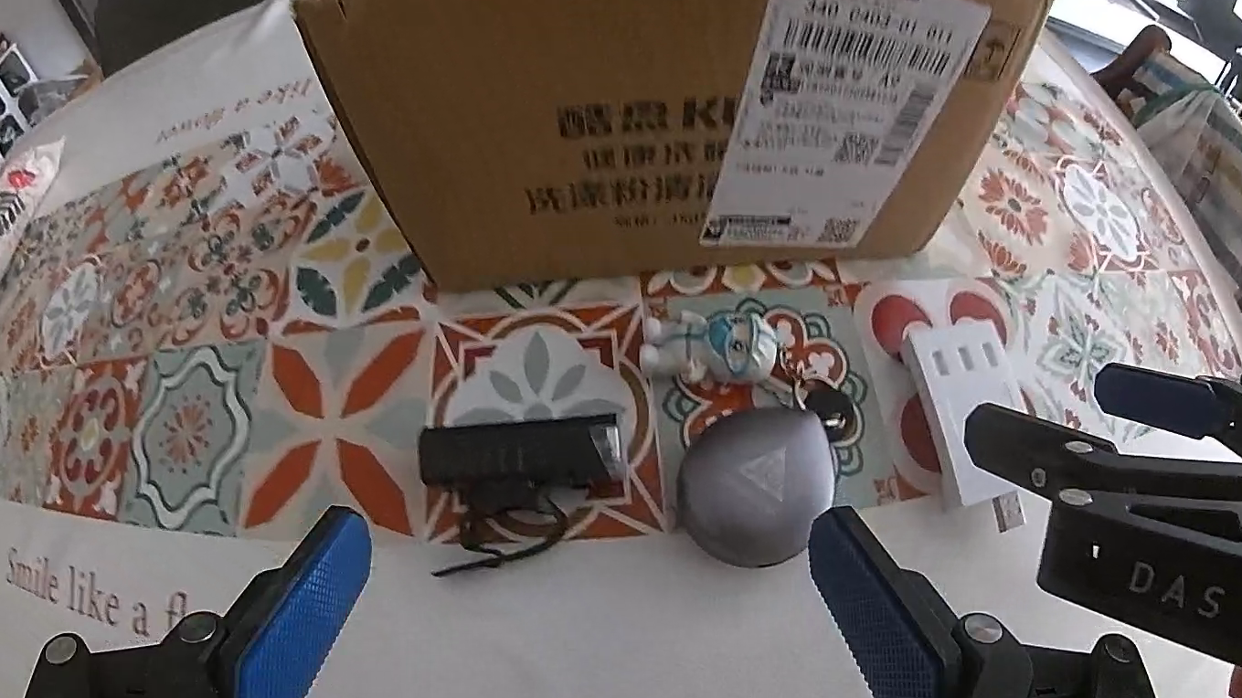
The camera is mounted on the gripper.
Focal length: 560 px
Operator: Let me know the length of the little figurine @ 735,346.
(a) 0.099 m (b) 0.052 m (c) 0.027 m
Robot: b
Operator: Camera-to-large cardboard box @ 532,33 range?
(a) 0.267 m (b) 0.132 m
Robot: b
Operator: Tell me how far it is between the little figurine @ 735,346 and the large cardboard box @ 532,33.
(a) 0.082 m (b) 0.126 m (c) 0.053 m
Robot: b
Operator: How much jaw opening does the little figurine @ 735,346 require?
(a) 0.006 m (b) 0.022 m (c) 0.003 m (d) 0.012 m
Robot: b
